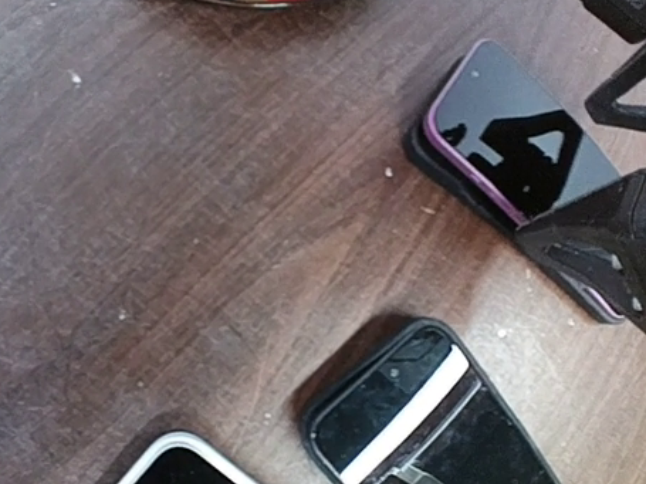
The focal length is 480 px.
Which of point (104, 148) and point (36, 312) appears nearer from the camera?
point (36, 312)

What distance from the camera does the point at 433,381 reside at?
0.18 meters

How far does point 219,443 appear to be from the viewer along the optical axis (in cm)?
17.5

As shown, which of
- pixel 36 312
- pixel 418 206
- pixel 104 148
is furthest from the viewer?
pixel 418 206

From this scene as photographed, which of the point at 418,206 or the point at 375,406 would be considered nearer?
the point at 375,406

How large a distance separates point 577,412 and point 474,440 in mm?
72

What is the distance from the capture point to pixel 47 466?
15.7cm

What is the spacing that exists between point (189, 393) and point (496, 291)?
5.64 inches

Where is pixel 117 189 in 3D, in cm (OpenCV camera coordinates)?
(-8.6, -2.3, 18.8)

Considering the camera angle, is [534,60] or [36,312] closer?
[36,312]

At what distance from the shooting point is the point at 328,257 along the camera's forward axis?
200 millimetres

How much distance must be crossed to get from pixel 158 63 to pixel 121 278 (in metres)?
0.10

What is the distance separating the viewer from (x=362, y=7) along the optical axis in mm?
233

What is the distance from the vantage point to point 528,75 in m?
0.22

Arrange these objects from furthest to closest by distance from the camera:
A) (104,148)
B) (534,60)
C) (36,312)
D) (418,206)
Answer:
(534,60)
(418,206)
(104,148)
(36,312)

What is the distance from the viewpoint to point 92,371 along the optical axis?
6.70 inches

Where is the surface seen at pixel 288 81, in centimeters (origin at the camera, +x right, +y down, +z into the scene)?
(-1.5, -7.5, 21.4)

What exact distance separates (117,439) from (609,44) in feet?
1.21

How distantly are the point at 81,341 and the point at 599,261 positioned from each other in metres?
0.20

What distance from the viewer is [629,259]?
4.90 inches

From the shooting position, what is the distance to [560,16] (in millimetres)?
267

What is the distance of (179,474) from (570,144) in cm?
22.9

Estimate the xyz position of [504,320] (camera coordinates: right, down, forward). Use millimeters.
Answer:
(85, 35, 211)
